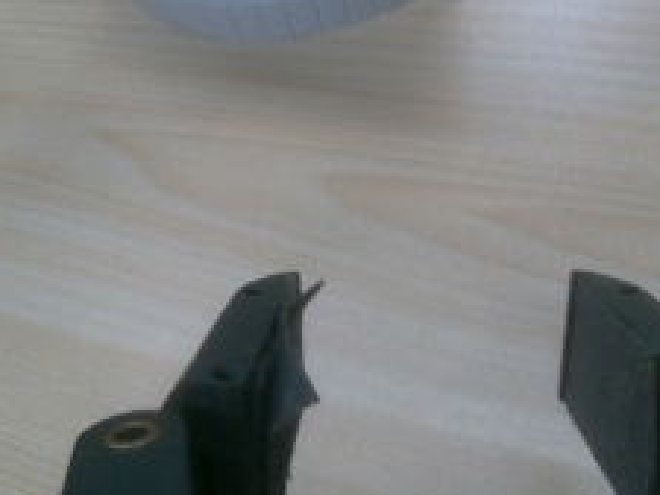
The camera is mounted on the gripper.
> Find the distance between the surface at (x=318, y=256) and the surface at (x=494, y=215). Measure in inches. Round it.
approx. 2 in
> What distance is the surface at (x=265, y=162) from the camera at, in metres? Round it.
approx. 0.20 m
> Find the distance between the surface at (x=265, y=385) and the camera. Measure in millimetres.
approx. 79 mm
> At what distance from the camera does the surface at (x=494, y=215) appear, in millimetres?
approx. 172 mm
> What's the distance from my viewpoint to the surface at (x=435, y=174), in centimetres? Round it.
approx. 18 cm
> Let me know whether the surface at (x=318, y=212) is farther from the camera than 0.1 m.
yes
